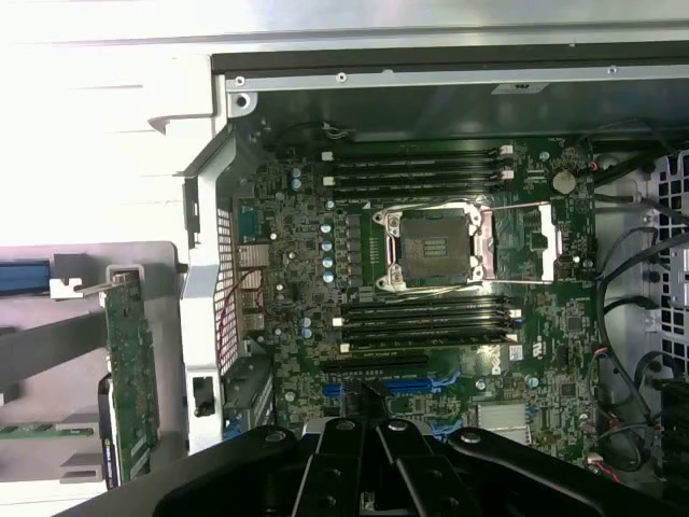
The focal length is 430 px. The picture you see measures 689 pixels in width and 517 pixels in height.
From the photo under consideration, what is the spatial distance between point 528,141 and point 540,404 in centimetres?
22.9

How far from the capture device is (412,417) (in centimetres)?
36.5

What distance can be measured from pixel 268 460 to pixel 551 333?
1.114 ft

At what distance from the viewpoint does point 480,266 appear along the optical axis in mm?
358

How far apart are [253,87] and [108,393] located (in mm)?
233

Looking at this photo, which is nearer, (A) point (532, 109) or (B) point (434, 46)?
(B) point (434, 46)

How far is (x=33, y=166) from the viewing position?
37.1 centimetres

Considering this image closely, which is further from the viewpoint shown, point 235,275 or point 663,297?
point 663,297

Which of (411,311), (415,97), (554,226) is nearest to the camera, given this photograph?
(415,97)

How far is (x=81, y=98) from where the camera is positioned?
1.210ft

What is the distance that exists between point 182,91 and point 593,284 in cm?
35.4

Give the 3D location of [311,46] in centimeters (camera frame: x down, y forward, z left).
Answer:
(-18.9, 36.8, 2.8)

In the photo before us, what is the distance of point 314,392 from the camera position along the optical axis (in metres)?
0.363

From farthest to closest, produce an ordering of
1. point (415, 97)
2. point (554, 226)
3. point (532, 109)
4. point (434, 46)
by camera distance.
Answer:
1. point (554, 226)
2. point (532, 109)
3. point (415, 97)
4. point (434, 46)

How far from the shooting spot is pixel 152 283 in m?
0.361

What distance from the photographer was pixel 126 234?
1.225ft

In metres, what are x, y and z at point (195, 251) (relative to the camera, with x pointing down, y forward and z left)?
(-0.006, 0.222, 0.078)

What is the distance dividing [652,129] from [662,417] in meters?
0.232

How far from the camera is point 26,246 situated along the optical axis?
0.369 metres

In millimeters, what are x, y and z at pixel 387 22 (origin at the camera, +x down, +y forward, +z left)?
(-210, 367, -38)

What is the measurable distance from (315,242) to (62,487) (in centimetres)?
31.7

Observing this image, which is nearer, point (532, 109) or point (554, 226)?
point (532, 109)

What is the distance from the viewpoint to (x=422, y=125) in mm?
322
